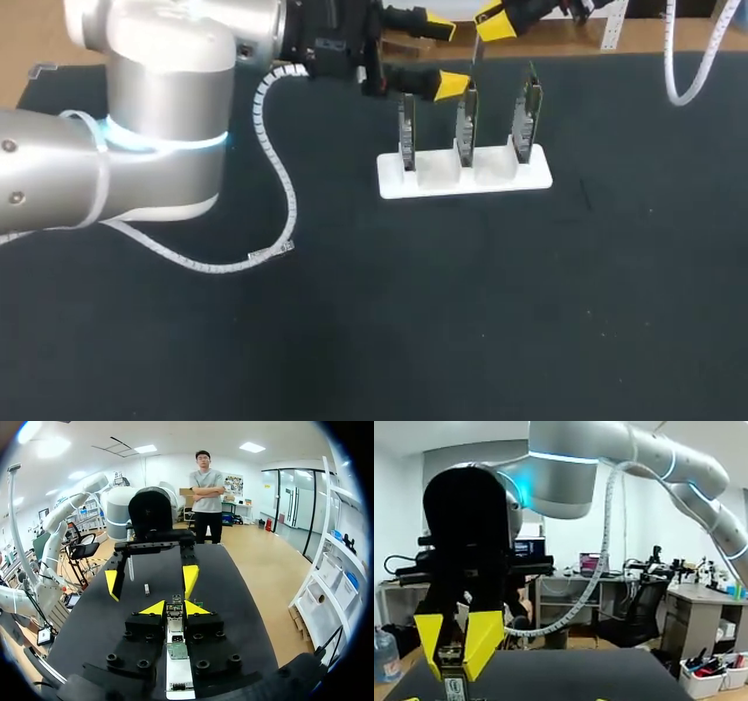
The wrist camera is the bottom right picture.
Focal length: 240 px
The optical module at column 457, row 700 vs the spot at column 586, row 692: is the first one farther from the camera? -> Nope.
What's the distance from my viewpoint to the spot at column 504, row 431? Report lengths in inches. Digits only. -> 104.2
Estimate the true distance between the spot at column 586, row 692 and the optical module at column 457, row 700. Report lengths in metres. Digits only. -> 0.415
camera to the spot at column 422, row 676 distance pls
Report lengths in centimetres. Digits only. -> 44.3
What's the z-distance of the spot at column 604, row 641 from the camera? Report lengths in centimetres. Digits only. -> 261.8
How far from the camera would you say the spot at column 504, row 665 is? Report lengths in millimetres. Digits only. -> 549
